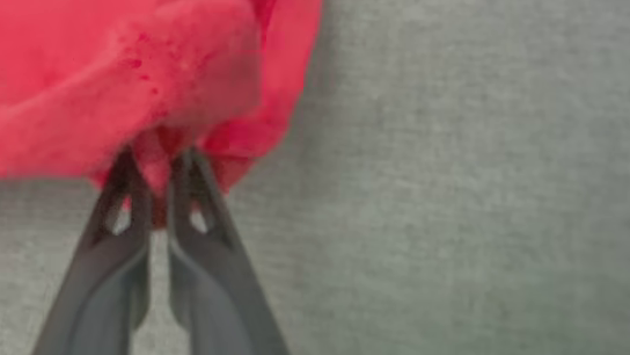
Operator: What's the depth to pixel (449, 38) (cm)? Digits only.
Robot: 16.5
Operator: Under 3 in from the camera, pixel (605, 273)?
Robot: no
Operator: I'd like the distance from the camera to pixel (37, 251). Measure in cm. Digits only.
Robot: 15.4
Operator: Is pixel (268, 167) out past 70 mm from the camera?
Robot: yes
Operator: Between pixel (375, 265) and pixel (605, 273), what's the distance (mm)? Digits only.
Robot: 47
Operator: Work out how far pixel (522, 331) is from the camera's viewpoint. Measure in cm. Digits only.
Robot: 14.2
